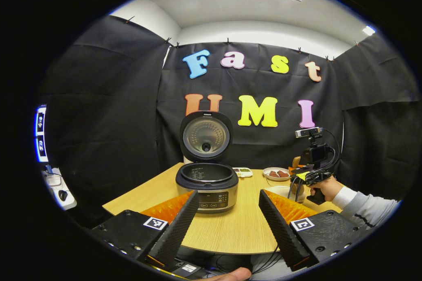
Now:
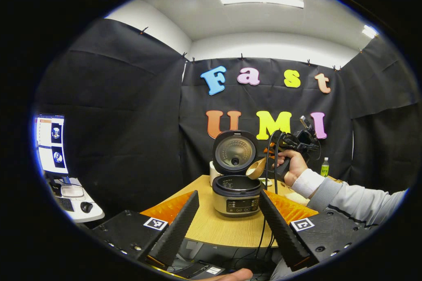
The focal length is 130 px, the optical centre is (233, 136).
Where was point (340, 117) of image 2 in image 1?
[330, 107]
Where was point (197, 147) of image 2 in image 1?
[174, 132]
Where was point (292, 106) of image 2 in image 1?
[279, 92]
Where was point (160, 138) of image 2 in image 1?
[136, 124]
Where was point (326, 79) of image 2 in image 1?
[317, 68]
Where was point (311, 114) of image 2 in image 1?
[299, 102]
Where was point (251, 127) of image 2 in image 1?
[232, 112]
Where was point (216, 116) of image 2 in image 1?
[195, 99]
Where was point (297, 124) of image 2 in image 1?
[283, 111]
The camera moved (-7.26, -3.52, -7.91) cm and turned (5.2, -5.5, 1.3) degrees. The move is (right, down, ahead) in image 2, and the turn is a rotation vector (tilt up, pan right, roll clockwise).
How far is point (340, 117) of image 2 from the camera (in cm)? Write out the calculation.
Same point in image 1: (330, 107)
Lens distortion: too large to triangulate
Estimated depth ≈ 100.3 cm
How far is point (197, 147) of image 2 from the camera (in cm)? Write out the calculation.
Same point in image 1: (174, 132)
Lens distortion: too large to triangulate
Estimated depth ≈ 110.1 cm
